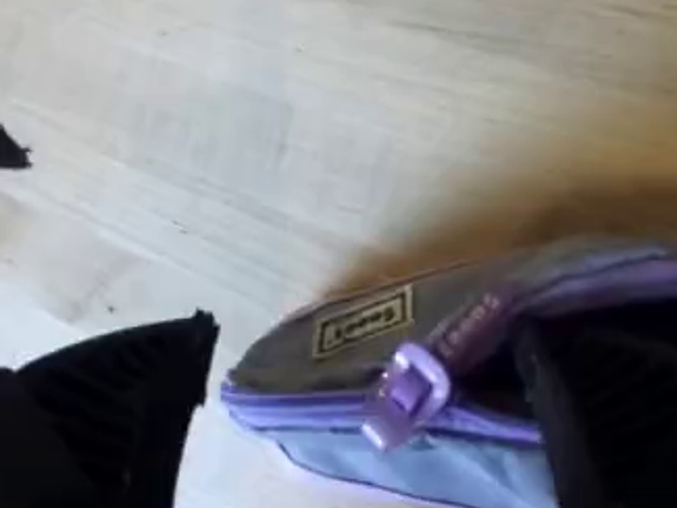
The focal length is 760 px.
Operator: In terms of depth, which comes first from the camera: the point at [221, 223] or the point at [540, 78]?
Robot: The point at [540, 78].
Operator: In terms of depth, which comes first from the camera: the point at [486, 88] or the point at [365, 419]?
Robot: The point at [365, 419].
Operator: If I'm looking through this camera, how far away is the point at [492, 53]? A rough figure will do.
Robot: 304 millimeters.
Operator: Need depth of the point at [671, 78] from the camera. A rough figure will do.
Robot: 278 millimeters.
